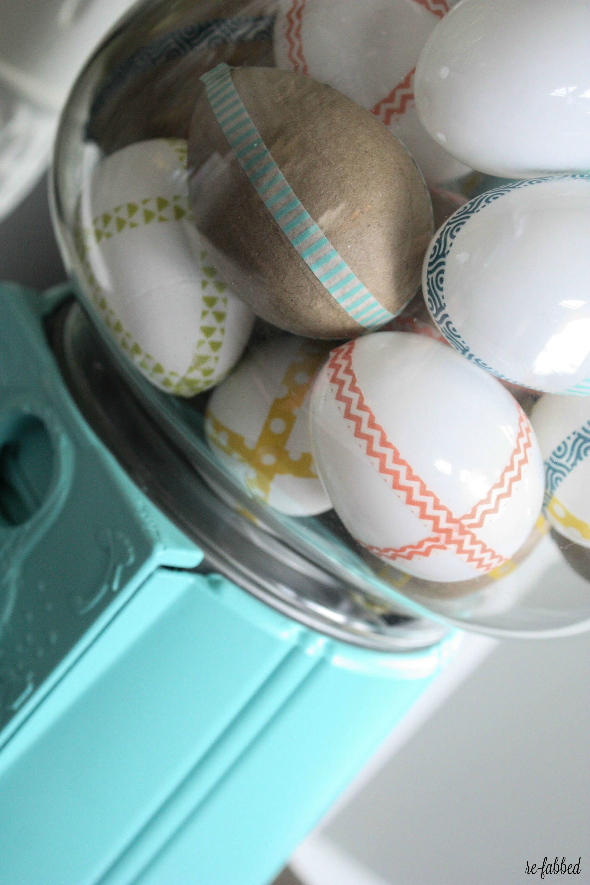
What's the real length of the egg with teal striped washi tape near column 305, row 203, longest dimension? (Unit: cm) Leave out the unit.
5.4
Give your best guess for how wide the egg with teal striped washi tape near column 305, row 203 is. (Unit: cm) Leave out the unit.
3.9
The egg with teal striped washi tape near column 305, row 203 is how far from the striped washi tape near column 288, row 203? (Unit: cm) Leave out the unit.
0.3
